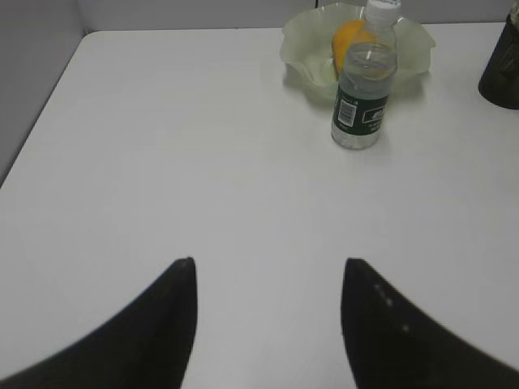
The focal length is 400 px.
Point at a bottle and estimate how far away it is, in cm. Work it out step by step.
Position in the image: (368, 72)
Edge pixels: (343, 66), (392, 79)
Apparent size = sqrt((392 - 343)**2 + (79 - 66)**2) = 51 px
Real size ~ 5.2 cm
Depth = focal length * real size / apparent size = 400 * 5.2 / 51 = 40.8 cm
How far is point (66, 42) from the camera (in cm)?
61.5
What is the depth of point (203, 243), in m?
0.399
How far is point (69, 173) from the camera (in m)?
0.465
